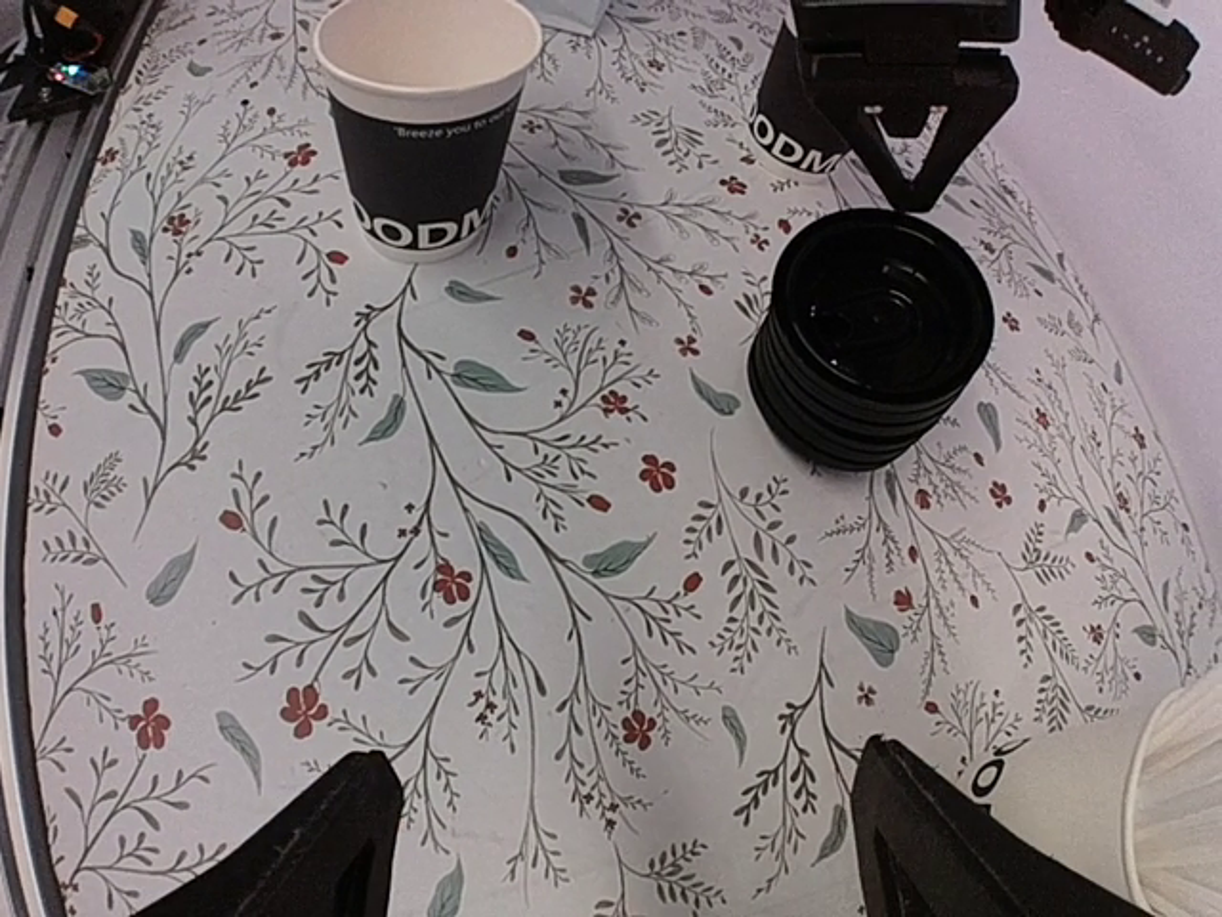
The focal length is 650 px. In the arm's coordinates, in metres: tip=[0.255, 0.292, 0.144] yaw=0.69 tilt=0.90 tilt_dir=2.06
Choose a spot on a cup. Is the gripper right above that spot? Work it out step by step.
Cup: at (401, 109)
Going straight down, the gripper lands at: (529, 759)
Gap right in the image: about -0.064 m
Gap up in the image: about 0.199 m
Image right, in the arm's axes = (cos(yaw), sin(yaw)) = (cos(0.69), sin(0.69)) = (0.771, 0.637)
Image up, in the arm's axes = (-sin(yaw), cos(yaw)) = (-0.637, 0.771)
Move = gap right * image right + gap up * image up = -0.064 * (0.771, 0.637) + 0.199 * (-0.637, 0.771) = (-0.176, 0.113) m
Target = tip + move = (0.255, 0.292) + (-0.176, 0.113) = (0.079, 0.405) m
Distance to move = sqrt((-0.176)^2 + 0.113^2) = 0.209 m
Lined up (within 0.02 m)? 0.209 >= 0.02, so no
